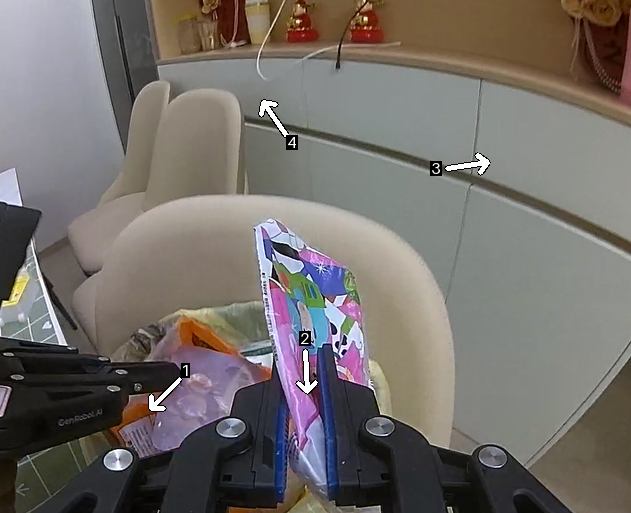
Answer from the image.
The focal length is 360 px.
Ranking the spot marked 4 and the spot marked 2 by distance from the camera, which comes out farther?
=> The spot marked 4 is further.
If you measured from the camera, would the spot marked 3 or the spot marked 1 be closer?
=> The spot marked 1 is closer.
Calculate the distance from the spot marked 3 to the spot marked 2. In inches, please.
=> 23.6 in
